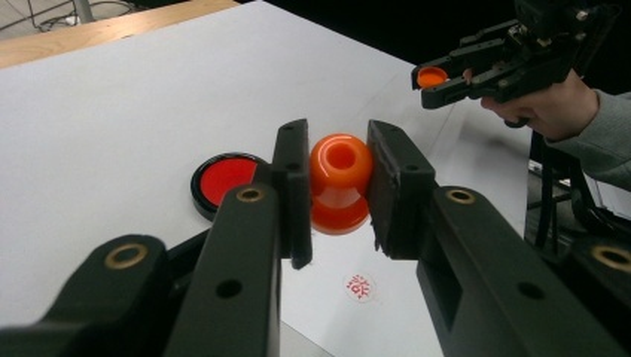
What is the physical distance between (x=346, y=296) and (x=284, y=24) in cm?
45.7

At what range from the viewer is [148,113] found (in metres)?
0.305

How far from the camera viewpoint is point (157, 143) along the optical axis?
0.921 ft

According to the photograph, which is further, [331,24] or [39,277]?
[331,24]

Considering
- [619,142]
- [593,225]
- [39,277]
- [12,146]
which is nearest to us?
[39,277]

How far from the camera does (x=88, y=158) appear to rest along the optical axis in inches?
10.00

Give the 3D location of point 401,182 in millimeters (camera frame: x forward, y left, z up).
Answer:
(78, -21, -1)

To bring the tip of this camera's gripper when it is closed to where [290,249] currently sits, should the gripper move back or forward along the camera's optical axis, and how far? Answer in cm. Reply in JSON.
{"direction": "back", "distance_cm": 2.8}

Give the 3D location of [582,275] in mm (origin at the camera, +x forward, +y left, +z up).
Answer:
(56, -47, -17)

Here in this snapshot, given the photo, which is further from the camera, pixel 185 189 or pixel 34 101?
pixel 34 101

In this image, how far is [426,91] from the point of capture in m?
0.295

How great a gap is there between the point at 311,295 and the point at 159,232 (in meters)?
0.112

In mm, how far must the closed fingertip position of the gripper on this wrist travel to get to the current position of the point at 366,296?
142

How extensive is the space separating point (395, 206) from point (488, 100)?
0.288 metres

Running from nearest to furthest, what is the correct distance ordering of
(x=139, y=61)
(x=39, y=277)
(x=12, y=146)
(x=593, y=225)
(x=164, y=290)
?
(x=164, y=290)
(x=39, y=277)
(x=12, y=146)
(x=139, y=61)
(x=593, y=225)

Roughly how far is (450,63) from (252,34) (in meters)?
0.291

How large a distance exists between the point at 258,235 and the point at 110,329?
0.084 ft

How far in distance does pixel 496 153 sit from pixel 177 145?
0.346 meters

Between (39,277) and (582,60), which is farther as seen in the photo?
(582,60)

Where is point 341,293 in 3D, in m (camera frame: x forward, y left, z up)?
(0.216, -0.017, -0.077)

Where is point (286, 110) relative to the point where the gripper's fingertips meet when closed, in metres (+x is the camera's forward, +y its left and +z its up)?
(0.246, 0.037, 0.070)

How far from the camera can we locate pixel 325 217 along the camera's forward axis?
0.328 feet

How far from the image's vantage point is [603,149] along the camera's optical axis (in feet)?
1.034

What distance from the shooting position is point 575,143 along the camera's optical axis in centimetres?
32.1

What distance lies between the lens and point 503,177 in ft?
1.135

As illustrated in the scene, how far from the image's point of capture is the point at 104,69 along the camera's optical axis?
13.42 inches

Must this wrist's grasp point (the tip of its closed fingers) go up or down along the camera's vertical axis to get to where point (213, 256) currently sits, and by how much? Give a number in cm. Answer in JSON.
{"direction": "down", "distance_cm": 1.8}
